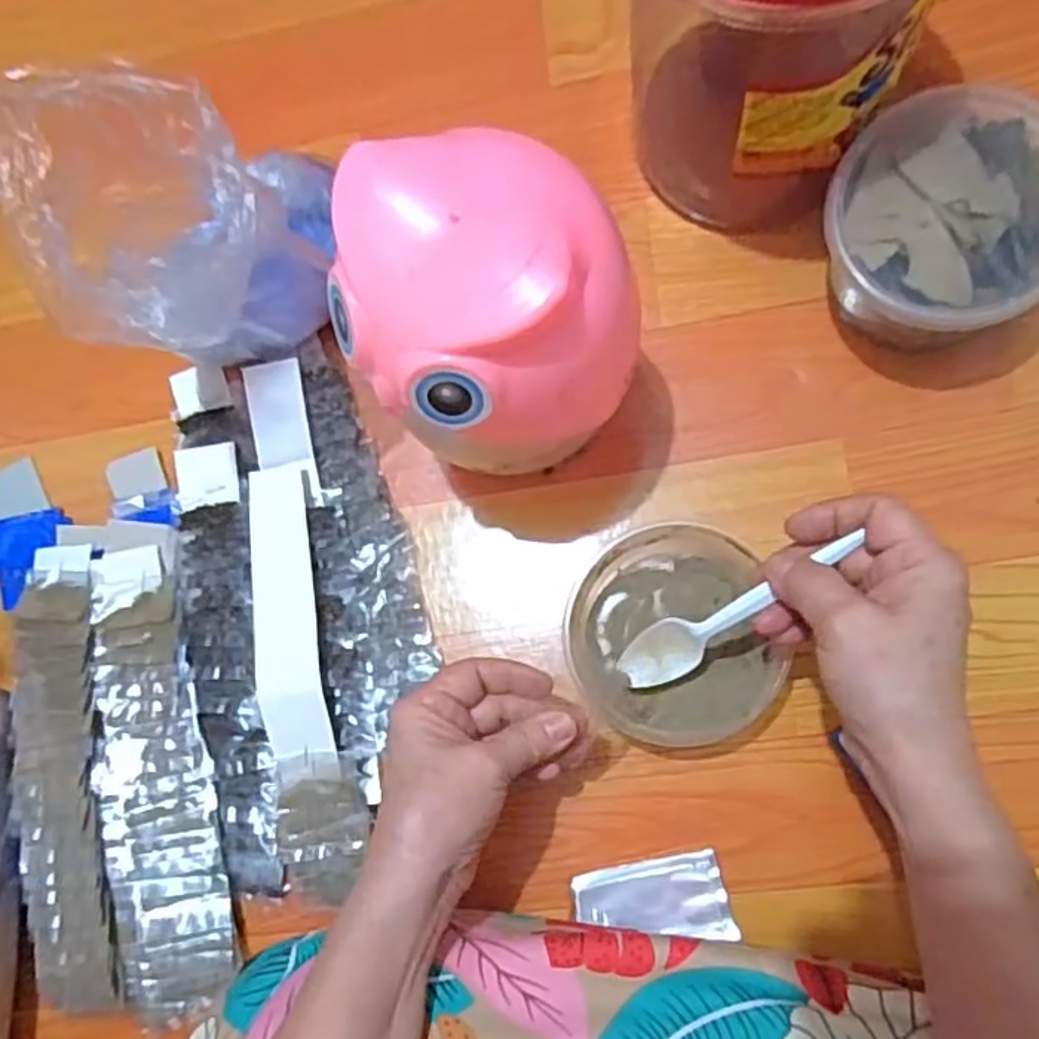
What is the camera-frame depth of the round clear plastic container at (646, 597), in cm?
44.9
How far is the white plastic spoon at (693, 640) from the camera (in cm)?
40.2
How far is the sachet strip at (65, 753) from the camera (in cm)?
47.7
